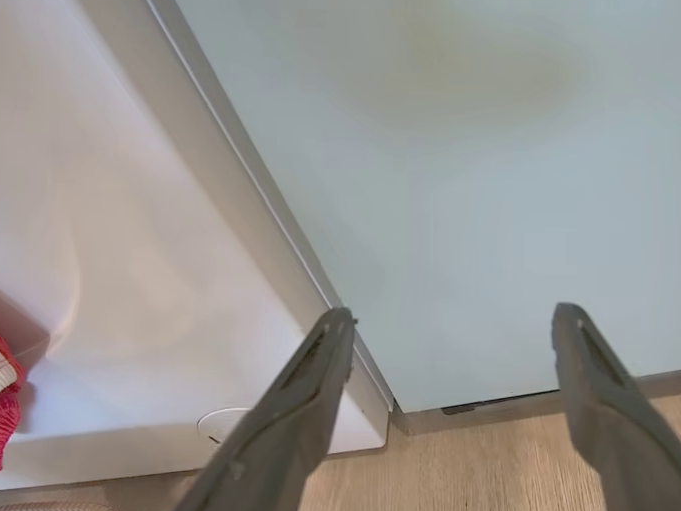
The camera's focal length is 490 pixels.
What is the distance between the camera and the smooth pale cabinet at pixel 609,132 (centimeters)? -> 23.9 cm
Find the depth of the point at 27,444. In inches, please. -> 22.4 in
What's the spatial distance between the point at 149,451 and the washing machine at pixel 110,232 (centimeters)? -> 31.6 cm
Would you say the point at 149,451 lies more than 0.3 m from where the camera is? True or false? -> true
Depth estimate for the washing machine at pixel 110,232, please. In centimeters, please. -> 32.9 cm
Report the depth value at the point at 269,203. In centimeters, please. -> 30.4 cm
